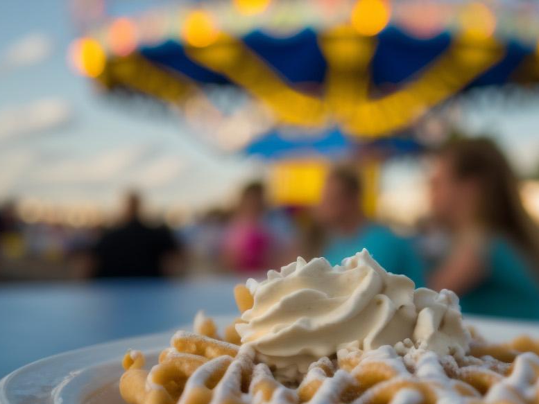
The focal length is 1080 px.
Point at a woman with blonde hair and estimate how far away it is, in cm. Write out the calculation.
Position in the image: (491, 236)
Endpoints: (450, 143), (528, 318)
Apparent size = √((528 − 450)² + (318 − 143)²) = 192 px
Real size ≈ 82.9 cm
Distance = focal length × real size / apparent size = 1080 × 82.9 / 192 = 466.3 cm
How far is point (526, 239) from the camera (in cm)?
469.5
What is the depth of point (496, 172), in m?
4.684
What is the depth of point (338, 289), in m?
2.645
